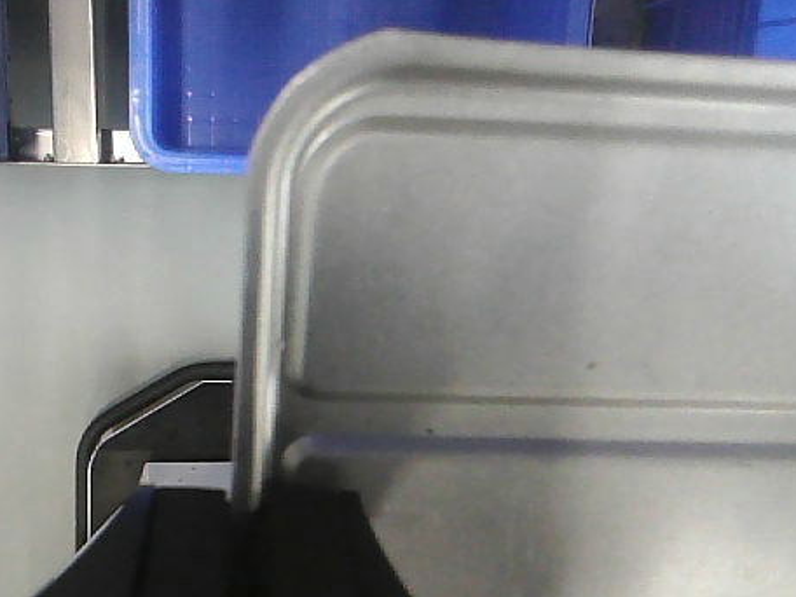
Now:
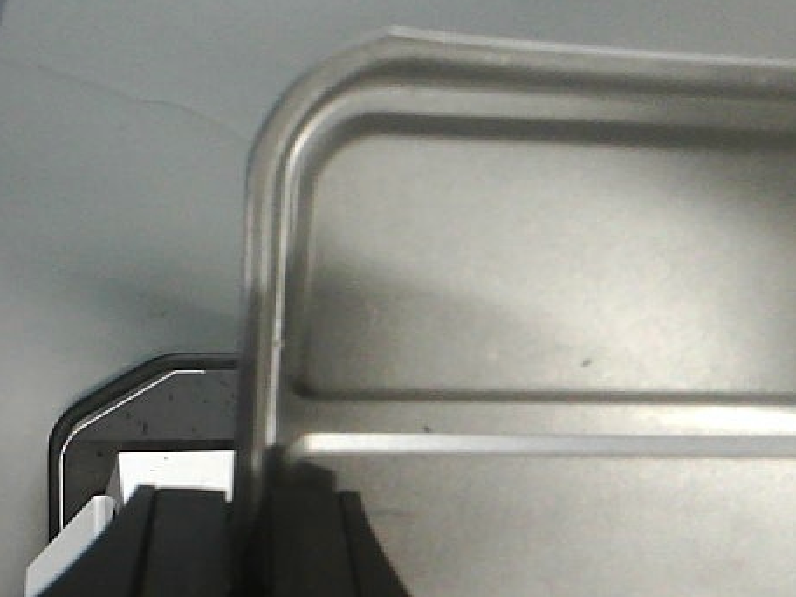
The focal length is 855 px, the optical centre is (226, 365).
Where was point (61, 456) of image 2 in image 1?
[89, 466]
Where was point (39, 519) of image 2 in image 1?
[68, 529]
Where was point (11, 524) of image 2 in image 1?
[42, 535]
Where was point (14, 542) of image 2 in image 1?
[47, 553]
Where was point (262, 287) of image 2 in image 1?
moved
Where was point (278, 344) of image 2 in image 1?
moved
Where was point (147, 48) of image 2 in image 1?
hidden
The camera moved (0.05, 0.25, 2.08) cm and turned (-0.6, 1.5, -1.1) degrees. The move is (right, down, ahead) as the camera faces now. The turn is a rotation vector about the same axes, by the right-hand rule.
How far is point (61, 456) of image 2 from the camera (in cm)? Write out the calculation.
Match in image 1: (89, 466)
Lens distortion: small
Corrected for the turn = (89, 466) rotated by (0.6, -1.5, 1.1) degrees = (64, 455)
Disparity in x = 64 − 61 = 3 px, too small to triangulate
Depth by eye ≈ 80.8 cm
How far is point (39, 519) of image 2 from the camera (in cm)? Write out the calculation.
Match in image 1: (68, 529)
Lens distortion: small
Corrected for the turn = (68, 529) rotated by (0.6, -1.5, 1.1) degrees = (42, 517)
Disparity in x = 42 − 39 = 3 px, too small to triangulate
Depth by eye ≈ 102.0 cm
